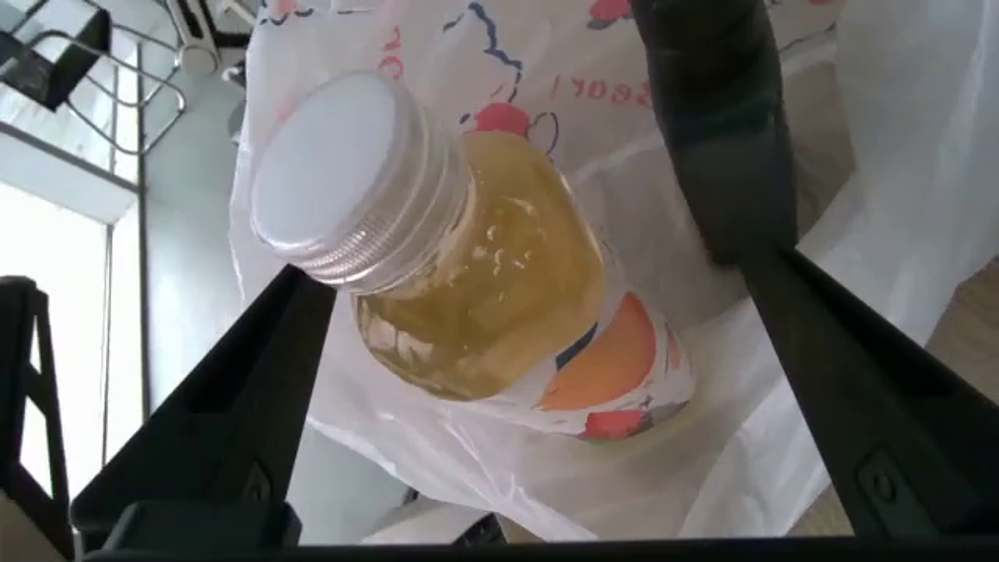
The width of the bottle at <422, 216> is 5.8 centimetres.
